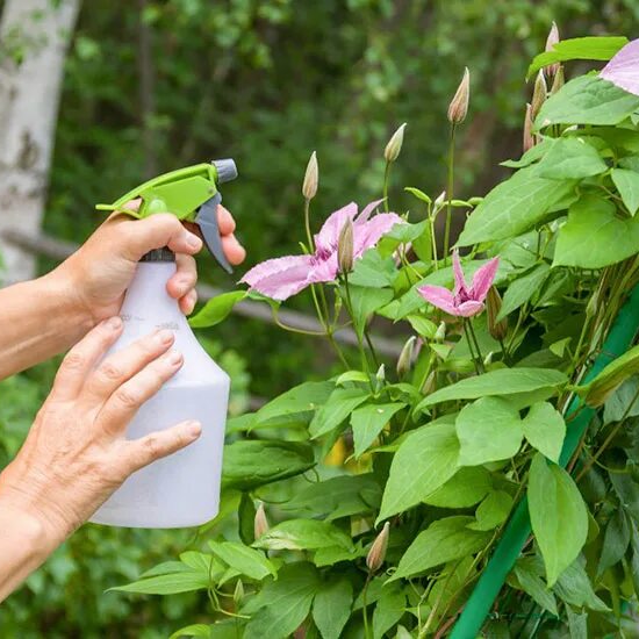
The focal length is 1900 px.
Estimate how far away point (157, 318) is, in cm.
145.8
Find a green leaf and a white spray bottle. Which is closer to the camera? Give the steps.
Green leaf: pixel (497, 385), depth: about 126.8 cm
White spray bottle: pixel (198, 372), depth: about 144.1 cm
Depths: 126.8 < 144.1
Closer to the camera: green leaf
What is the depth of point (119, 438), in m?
1.416
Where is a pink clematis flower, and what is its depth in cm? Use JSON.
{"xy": [324, 253], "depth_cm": 143.8}
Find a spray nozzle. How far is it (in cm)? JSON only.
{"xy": [185, 200], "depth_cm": 148.0}
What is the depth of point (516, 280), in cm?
134.4
